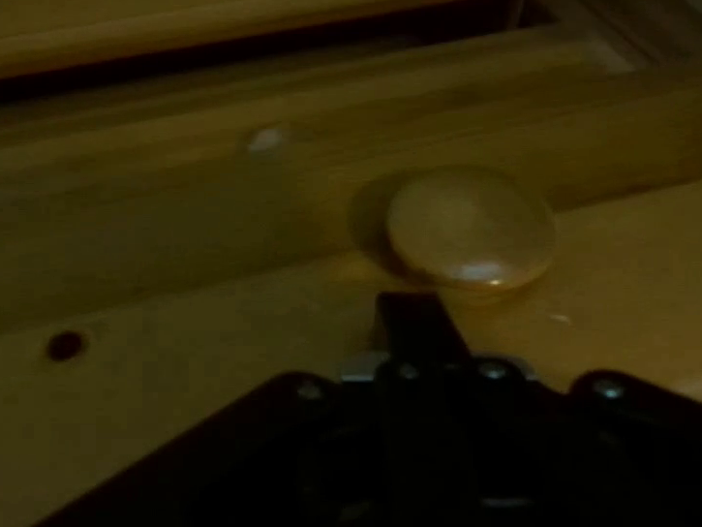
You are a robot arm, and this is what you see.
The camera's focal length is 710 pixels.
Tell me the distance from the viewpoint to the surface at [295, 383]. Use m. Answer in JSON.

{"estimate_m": 0.121}

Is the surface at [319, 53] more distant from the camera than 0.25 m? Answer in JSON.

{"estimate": true}

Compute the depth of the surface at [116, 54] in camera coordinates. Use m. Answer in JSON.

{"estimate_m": 0.475}

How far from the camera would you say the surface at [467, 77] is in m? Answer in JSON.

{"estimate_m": 0.496}

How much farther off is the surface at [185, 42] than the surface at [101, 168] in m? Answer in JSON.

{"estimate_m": 0.074}

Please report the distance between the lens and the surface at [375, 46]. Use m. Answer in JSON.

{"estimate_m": 0.553}

